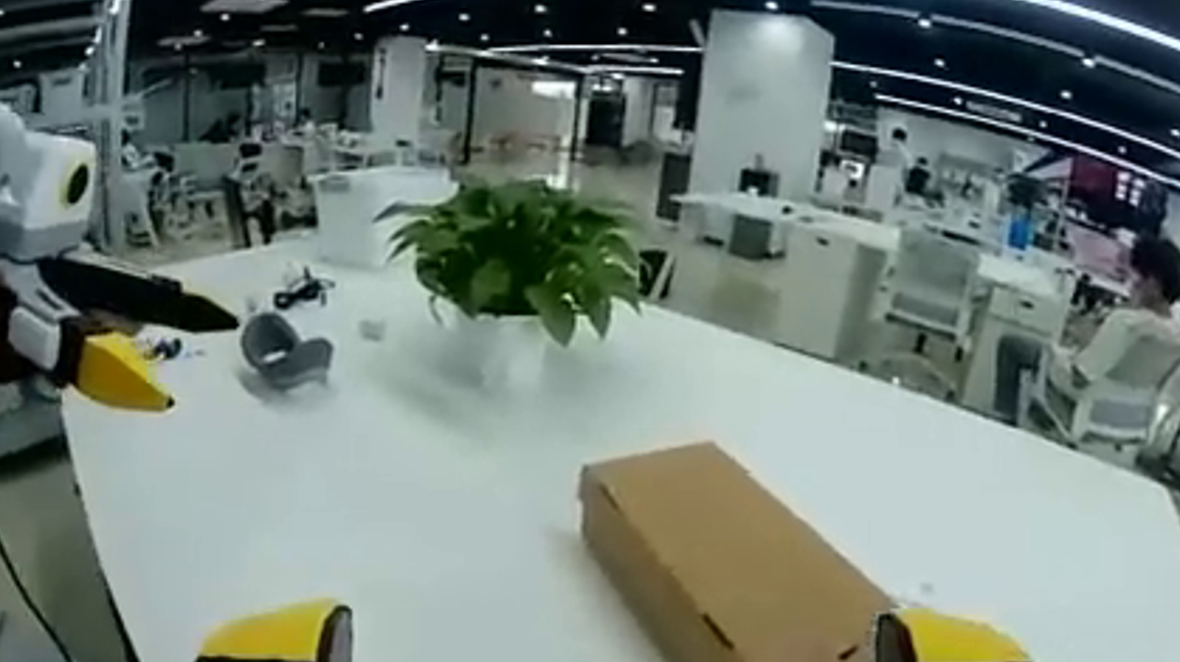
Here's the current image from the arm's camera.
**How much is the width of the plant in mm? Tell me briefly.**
The breadth of the plant is about 202 mm.

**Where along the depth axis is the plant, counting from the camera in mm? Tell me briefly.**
The depth of the plant is 792 mm.

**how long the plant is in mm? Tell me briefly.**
The maximum extent of the plant is roughly 363 mm.

